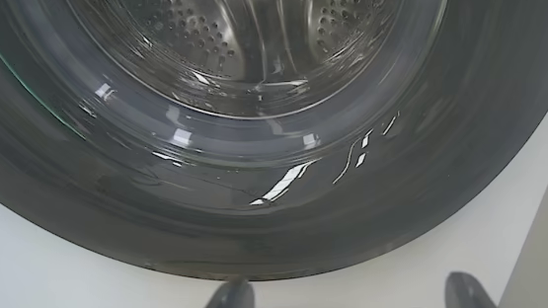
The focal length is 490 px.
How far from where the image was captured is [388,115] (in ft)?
1.259

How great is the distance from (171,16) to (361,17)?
0.145m

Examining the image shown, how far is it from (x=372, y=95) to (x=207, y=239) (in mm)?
177

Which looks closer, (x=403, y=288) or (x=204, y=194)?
(x=204, y=194)

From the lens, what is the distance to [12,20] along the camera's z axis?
0.350m

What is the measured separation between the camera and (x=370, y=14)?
0.382 m

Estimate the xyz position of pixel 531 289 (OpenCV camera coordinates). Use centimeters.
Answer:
(40.2, 21.2, 68.8)

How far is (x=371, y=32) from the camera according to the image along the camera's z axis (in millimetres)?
388

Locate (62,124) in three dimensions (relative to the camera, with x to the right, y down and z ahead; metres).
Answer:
(-0.145, -0.019, 0.373)

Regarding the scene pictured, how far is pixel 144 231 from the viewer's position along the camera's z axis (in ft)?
1.305

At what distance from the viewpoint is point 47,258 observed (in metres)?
0.448

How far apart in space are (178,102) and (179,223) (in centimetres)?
9.7

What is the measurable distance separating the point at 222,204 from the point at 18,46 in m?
0.171

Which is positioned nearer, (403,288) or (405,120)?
(405,120)

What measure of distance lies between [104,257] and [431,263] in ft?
0.978

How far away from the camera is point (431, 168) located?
36.7 cm

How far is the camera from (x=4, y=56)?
0.353 m

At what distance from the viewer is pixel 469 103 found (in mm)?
348

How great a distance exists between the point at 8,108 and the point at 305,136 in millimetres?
209

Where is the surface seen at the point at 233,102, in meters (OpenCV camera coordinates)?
(-0.031, -0.042, 0.424)

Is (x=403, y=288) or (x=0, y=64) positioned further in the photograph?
(x=403, y=288)
